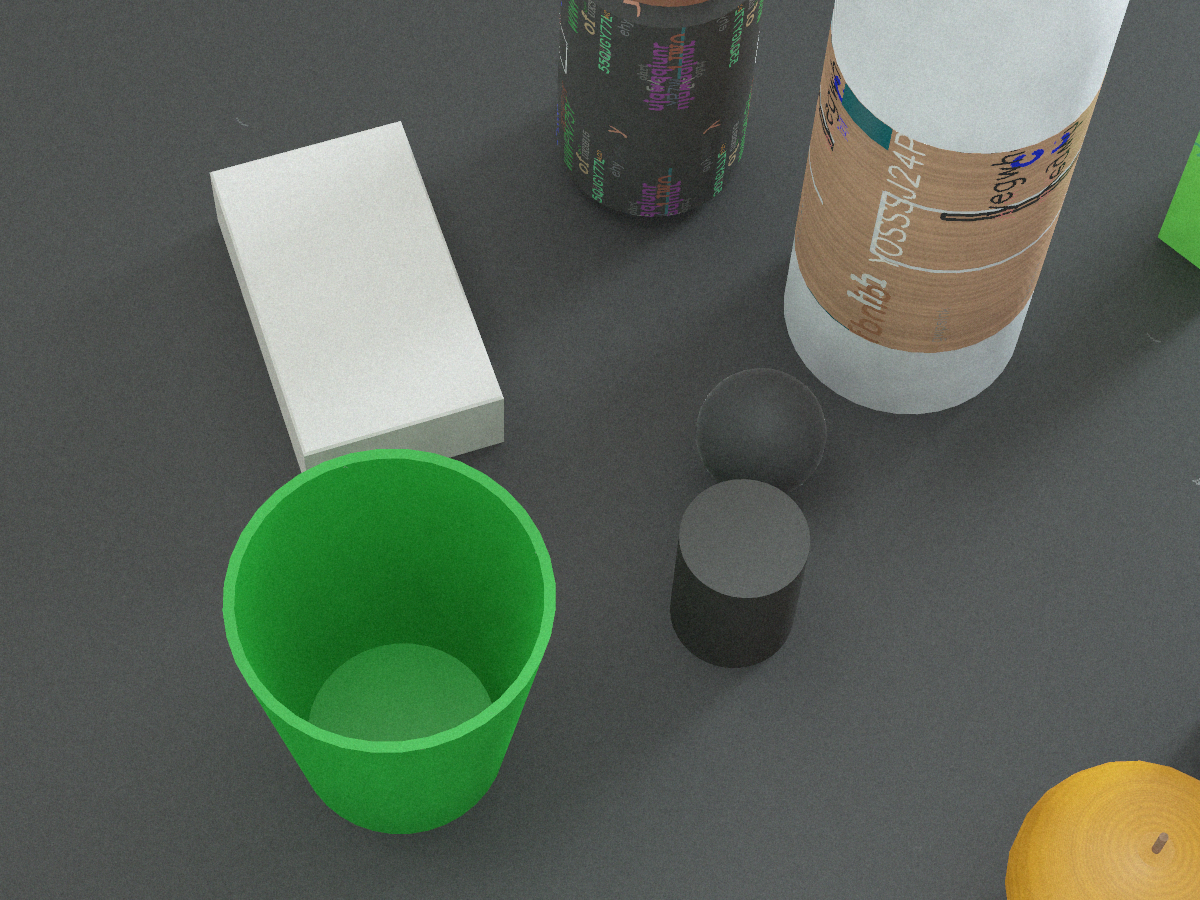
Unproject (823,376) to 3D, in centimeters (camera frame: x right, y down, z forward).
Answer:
(7.0, -2.3, 89.0)

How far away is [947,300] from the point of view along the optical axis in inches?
32.50

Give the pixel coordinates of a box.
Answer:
(357, 300)

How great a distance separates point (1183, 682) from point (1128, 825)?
99 millimetres

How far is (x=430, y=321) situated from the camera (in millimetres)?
865

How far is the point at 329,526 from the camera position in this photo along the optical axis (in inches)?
30.83

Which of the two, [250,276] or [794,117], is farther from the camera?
[794,117]

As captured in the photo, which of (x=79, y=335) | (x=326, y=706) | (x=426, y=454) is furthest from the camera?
(x=79, y=335)

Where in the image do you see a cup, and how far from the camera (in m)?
(392,630), 0.838 m

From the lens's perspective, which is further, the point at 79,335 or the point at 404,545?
the point at 79,335

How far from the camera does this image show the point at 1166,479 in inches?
34.71

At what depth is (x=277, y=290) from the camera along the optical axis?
868 millimetres

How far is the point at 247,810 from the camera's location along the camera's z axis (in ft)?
2.703

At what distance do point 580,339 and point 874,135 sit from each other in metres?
0.162

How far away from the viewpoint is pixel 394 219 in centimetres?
88.1

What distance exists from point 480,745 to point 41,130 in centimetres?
29.5

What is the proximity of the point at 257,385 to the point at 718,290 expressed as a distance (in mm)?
150

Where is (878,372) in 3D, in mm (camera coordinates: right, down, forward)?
(85, -24, 869)

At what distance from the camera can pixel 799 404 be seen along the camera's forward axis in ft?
2.781
